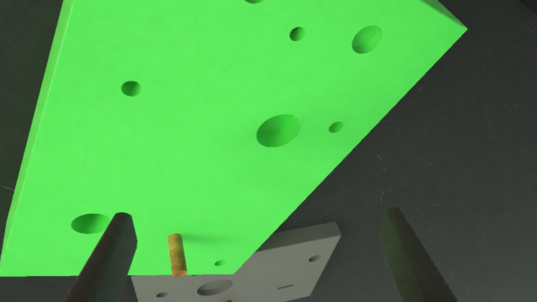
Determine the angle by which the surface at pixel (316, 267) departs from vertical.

90°

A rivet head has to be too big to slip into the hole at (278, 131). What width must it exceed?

2 centimetres

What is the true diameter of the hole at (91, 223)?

2 centimetres

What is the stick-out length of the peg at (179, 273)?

2 centimetres

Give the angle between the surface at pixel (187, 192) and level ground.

0°

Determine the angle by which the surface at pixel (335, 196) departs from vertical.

90°

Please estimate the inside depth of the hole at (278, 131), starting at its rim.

1 centimetre

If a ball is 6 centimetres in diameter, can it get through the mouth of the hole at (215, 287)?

No

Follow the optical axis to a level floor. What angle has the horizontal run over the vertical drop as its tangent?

52°

